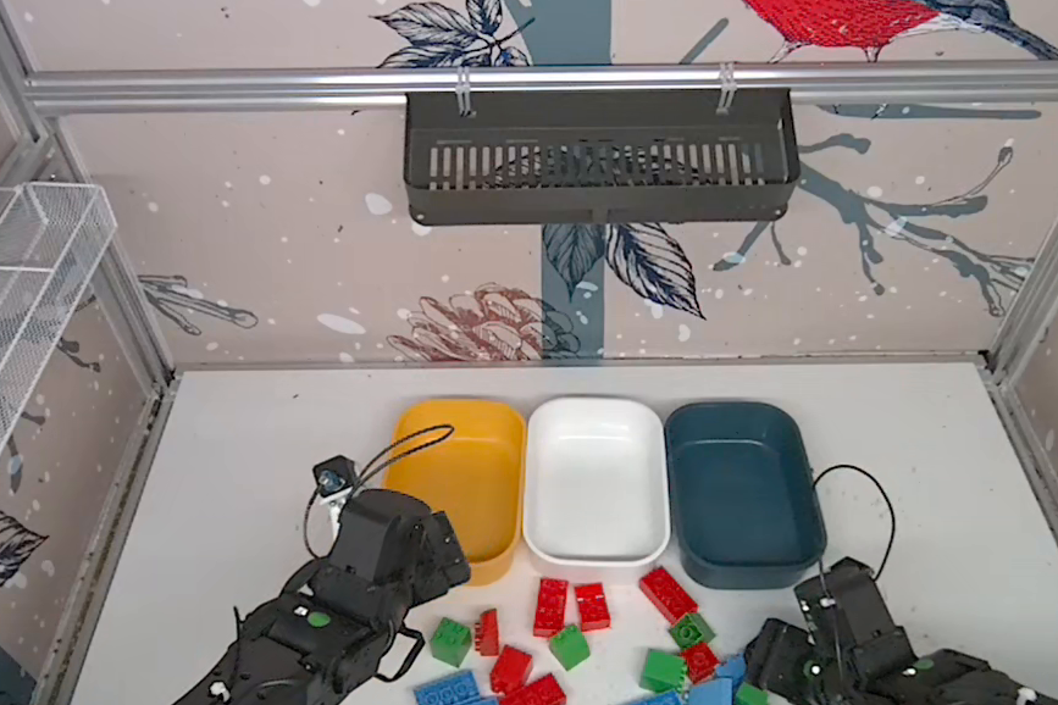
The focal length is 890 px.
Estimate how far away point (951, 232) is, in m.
1.120
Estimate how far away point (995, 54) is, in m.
0.949
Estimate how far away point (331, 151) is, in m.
1.025
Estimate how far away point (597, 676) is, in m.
0.941
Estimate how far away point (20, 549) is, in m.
0.972
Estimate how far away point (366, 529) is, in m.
0.639
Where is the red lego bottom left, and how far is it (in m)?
(541, 697), 0.908 m
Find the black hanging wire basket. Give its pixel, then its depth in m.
(498, 157), 1.082 m
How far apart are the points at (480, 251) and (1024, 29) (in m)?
0.649
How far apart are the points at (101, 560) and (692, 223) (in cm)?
84.7
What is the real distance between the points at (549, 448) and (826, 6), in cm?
57.4
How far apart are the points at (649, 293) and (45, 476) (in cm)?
78.0
